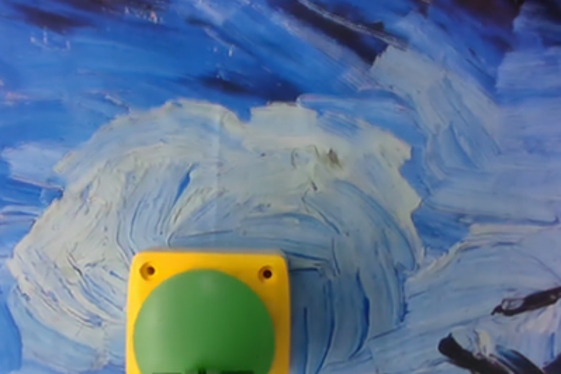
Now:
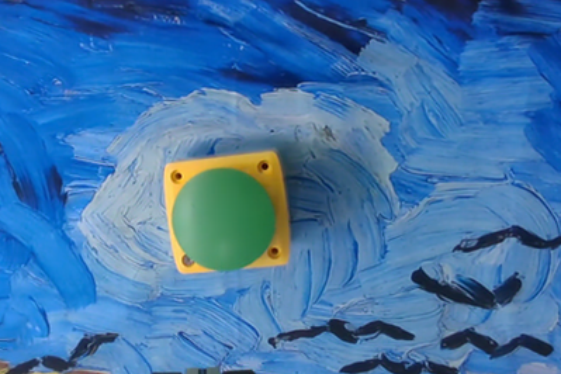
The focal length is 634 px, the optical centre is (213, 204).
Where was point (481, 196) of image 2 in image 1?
[527, 244]
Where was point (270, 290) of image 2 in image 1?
hidden
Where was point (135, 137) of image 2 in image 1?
[91, 155]
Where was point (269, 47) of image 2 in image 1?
[263, 49]
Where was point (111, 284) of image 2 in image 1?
[43, 345]
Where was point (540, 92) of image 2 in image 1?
out of view
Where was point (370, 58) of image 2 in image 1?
[386, 69]
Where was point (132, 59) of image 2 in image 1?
[94, 58]
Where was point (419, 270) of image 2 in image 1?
[449, 338]
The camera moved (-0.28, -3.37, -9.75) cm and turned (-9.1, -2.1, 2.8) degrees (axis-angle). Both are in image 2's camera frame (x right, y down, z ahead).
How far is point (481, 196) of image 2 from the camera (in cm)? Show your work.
In image 1: (527, 244)
Lens distortion: small
Corrected for the turn = (527, 244) rotated by (9.1, 2.1, -2.8) degrees = (557, 127)
Shift in x = 557 − 481 = 76 px
Pixels from centre = 557 − 213 = 344 px
Depth = (focal length × move right − pixels from centre × move ahead) / shift = (634 × (-0.28) − 344 × (-9.75)) / 76 = (-177.52 − (-3354)) / 76 = 3176.48 / 76 = 41.8 cm
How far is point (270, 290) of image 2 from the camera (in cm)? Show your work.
In image 1: hidden, so can't triangulate
Estimated depth ≈ 44.2 cm
